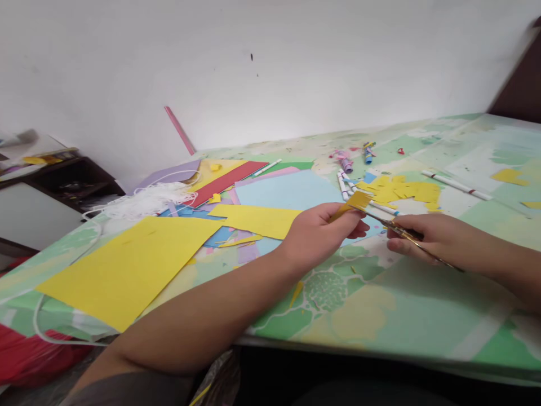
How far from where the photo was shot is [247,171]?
1.822 feet

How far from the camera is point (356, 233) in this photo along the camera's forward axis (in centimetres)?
19.2

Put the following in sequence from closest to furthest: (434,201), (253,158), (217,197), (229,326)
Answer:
(229,326) < (434,201) < (217,197) < (253,158)

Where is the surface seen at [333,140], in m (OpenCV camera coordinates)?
(0.245, -0.321, 0.667)

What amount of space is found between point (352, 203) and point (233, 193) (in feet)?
1.073

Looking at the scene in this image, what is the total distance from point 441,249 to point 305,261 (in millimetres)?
127

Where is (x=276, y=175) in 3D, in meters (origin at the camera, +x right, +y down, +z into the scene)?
(0.018, -0.103, 0.492)

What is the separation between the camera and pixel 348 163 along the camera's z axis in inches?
17.06

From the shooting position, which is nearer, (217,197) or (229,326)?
(229,326)

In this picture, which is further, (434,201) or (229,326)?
(434,201)

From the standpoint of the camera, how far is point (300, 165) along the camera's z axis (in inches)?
20.43

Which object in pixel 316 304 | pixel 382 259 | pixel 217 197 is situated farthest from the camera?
pixel 217 197

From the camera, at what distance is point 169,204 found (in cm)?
46.1

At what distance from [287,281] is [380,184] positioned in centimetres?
32.1

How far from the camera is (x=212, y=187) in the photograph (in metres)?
0.508

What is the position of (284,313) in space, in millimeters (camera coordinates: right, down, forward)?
(17, 167, 198)

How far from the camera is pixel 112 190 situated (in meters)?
1.300

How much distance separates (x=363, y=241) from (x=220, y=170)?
518mm

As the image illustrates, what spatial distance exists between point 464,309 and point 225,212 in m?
0.388

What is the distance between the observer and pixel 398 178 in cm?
35.7

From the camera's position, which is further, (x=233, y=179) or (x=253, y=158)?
(x=253, y=158)

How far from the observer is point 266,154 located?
0.672 m

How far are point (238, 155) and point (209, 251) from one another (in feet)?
1.829
